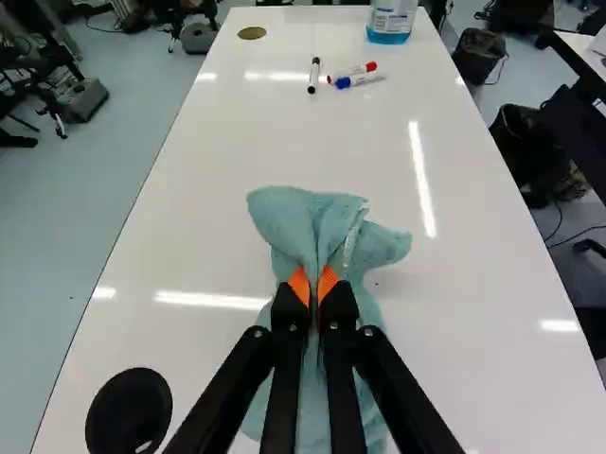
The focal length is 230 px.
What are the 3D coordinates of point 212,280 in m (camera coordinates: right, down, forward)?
(-0.127, 0.057, 0.286)

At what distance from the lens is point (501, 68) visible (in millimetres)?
1932

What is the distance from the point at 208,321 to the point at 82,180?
1.820 metres

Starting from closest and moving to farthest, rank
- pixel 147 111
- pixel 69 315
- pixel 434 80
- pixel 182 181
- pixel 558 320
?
pixel 558 320
pixel 182 181
pixel 434 80
pixel 69 315
pixel 147 111

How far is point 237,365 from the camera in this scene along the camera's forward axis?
10.5cm

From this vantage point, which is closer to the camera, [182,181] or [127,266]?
[127,266]

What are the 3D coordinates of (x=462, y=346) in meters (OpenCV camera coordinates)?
(0.166, 0.123, 0.248)

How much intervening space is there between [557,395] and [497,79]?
8.351 ft

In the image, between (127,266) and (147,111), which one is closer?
(127,266)

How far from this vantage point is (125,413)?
218mm

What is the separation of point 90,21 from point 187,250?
14.638 ft

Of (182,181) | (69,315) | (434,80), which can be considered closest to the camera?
(182,181)

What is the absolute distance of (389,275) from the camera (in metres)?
0.288

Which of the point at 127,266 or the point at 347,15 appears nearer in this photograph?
the point at 127,266

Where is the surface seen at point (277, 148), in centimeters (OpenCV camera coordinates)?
(-6.0, -15.5, 39.7)

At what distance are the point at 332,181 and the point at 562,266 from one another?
56.92 inches

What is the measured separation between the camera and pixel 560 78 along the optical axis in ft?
6.160

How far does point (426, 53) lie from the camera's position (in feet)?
1.788

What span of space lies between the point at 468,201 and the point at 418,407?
342 millimetres

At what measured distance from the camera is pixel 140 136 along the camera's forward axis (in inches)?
62.07

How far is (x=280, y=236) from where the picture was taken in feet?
0.640

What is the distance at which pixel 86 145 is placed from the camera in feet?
5.102

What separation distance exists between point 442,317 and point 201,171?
0.407 meters
